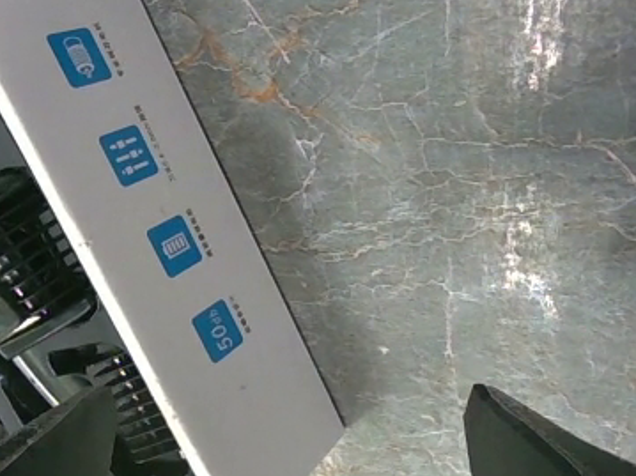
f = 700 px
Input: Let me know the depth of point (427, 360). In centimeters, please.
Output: approx. 21.2 cm
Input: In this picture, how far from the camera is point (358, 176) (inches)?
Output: approx. 7.9 in
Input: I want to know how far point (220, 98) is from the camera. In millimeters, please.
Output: approx. 219 mm
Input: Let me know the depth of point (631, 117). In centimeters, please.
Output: approx. 15.5 cm
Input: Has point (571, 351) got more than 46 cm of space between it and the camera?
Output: no
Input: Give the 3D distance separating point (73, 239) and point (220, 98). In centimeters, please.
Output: approx. 6.6 cm
